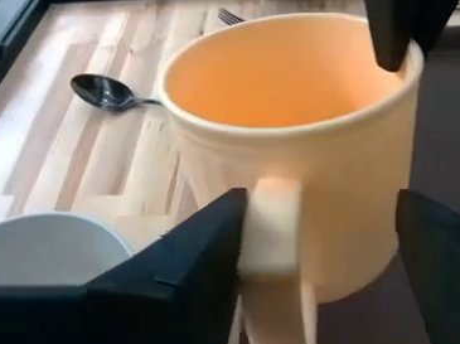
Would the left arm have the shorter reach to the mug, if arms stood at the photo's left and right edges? no
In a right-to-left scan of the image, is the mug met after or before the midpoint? before
